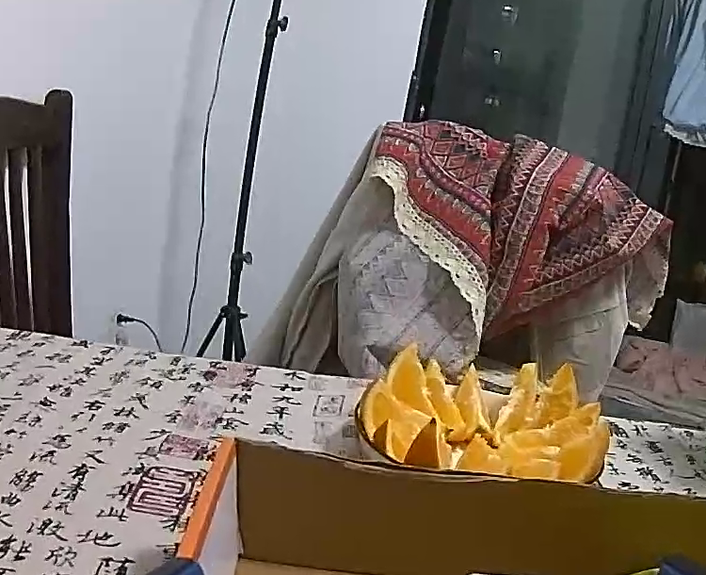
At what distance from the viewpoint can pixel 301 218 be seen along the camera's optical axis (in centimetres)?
179.9

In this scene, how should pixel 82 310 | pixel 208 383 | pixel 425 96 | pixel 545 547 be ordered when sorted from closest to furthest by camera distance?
1. pixel 545 547
2. pixel 208 383
3. pixel 82 310
4. pixel 425 96

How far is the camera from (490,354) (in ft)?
3.96

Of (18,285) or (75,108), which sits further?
(75,108)

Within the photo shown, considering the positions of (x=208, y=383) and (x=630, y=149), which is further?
(x=630, y=149)

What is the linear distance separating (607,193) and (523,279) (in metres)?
0.23

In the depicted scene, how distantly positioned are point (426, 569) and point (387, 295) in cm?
76.0

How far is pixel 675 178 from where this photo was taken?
2.67 metres

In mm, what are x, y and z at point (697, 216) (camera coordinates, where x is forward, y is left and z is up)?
(2766, -1463, 343)

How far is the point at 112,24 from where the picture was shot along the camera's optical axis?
126.2 centimetres

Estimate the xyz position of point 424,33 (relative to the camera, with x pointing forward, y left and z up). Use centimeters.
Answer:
(185.7, -18.0, 70.6)

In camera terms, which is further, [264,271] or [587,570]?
[264,271]

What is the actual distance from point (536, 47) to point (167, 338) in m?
1.32

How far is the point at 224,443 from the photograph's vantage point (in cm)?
33.0

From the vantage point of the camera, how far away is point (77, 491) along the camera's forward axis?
394 millimetres

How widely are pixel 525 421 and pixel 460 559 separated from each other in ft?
0.60

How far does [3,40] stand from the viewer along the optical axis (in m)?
0.87

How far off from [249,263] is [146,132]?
42.8 cm

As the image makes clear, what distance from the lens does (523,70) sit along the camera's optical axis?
6.412 feet

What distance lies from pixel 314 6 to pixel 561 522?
158.5 cm

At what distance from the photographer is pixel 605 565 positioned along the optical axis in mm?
356

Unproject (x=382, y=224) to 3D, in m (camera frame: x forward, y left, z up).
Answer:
(1.159, -0.048, 0.103)

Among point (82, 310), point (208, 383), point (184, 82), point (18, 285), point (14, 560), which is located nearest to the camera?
point (14, 560)
